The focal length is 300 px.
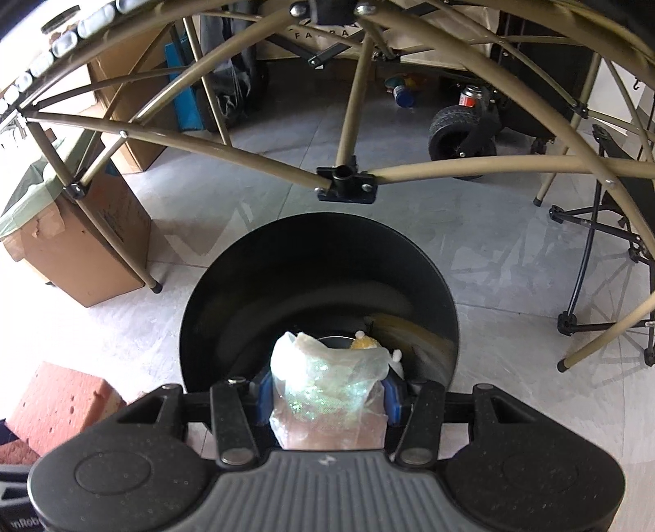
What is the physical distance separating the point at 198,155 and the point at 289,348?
900mm

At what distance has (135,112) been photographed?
65.5cm

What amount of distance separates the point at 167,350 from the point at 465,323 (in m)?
0.546

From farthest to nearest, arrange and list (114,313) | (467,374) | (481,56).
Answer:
(114,313), (467,374), (481,56)

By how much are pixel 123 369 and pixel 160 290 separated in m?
0.186

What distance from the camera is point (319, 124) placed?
81.8cm

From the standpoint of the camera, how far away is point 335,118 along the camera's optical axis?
829 mm

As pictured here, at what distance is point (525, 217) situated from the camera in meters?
0.601

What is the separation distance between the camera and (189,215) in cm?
67.5

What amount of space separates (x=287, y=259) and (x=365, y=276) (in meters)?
0.087

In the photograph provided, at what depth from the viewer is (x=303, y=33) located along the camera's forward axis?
1.626ft

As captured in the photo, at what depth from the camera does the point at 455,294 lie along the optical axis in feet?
1.721

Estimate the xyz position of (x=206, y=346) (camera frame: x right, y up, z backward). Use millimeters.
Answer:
(-109, -46, -253)

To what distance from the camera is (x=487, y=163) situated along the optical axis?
186 millimetres

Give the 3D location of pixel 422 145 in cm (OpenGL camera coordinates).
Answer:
(25.7, 41.0, -73.7)

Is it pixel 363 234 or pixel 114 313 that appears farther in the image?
pixel 114 313

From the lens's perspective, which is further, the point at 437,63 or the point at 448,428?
the point at 437,63

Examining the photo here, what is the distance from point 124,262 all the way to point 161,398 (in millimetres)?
574

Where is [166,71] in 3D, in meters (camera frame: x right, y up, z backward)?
(-0.307, 0.422, -0.397)

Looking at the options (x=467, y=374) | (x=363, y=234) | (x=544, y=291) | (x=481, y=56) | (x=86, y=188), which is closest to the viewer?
(x=481, y=56)

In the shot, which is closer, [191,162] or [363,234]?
[363,234]

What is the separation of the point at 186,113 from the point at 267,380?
1.071m

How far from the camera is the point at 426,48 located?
389 mm
